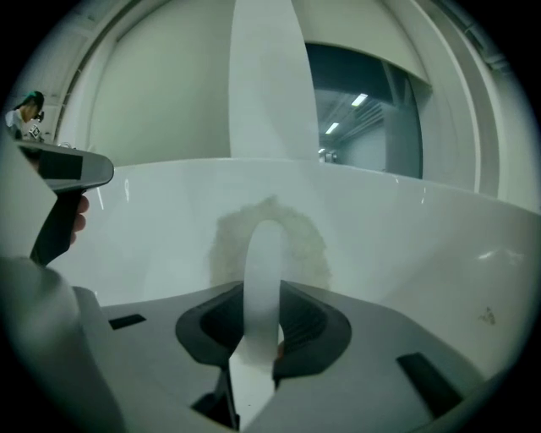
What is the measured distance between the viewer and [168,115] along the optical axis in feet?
1.25

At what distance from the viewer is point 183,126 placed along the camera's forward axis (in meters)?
0.39

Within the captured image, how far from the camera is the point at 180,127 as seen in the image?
394 millimetres

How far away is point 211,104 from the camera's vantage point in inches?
14.46

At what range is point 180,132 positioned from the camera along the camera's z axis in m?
0.40

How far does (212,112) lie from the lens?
14.85 inches

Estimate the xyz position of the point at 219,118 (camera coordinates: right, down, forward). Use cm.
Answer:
(-19.0, -36.2, 38.4)

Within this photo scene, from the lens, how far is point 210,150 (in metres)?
0.42

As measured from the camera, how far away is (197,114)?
37.9 centimetres

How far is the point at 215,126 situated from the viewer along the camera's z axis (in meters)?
0.39
